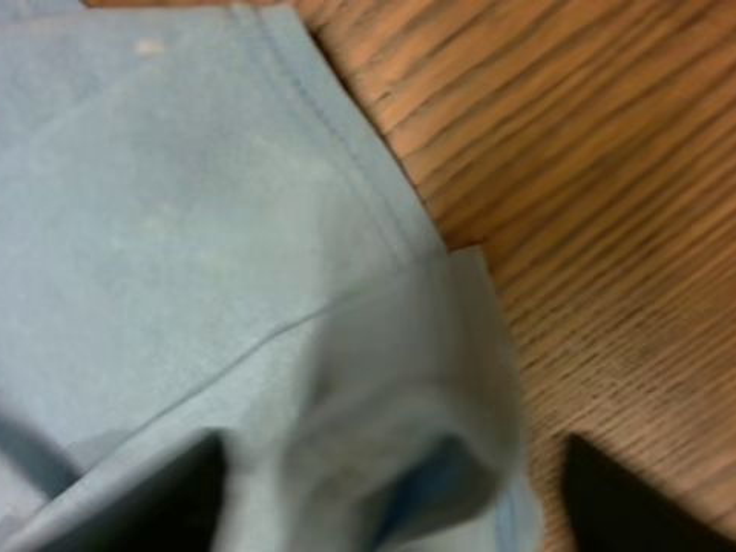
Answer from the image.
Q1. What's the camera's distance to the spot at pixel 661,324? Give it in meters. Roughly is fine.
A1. It's roughly 0.14 meters from the lens.

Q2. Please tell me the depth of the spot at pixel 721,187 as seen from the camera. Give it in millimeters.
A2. Maybe 129 millimeters.

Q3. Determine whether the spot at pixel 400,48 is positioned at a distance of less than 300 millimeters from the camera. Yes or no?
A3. yes

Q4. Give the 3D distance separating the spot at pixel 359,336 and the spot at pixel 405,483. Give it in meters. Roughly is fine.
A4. Just about 0.05 meters.

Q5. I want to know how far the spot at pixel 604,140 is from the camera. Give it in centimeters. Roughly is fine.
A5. Maybe 13 centimeters.

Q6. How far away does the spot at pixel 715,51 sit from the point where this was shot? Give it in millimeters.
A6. It's about 123 millimeters away.

